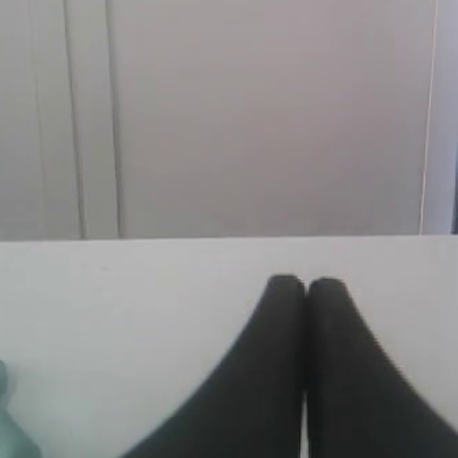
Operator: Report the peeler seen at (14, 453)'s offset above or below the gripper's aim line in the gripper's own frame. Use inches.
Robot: Go 9.7 in down.
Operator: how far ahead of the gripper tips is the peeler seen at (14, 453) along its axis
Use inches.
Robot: About 8.8 in.
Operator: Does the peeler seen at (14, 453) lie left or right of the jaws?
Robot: Left for the peeler seen at (14, 453).
